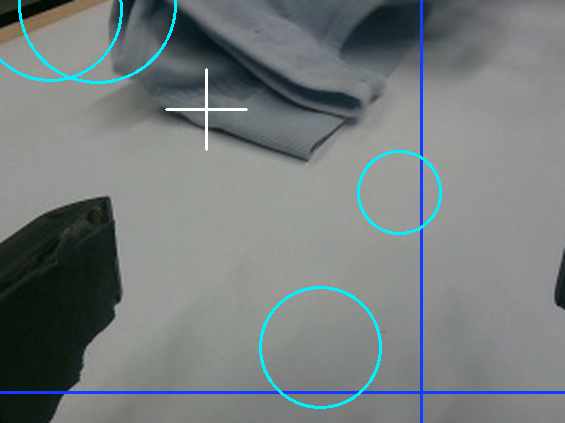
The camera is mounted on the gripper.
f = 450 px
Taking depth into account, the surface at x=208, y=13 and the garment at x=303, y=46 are 6.0 cm apart.
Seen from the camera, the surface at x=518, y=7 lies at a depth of 35.4 cm.
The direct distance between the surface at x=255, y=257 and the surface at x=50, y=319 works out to 13.3 cm.
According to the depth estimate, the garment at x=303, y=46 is 27.6 cm from the camera.
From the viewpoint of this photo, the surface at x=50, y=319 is 7.0 cm away.
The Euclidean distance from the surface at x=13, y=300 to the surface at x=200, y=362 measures 11.5 cm.
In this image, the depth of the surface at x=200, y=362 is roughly 16.9 cm.
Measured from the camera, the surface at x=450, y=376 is 15.6 cm away.
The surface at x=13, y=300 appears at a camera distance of 6.3 cm.
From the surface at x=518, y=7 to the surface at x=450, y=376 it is 33.0 cm.
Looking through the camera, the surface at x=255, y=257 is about 20.0 cm away.
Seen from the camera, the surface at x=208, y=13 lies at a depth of 26.2 cm.
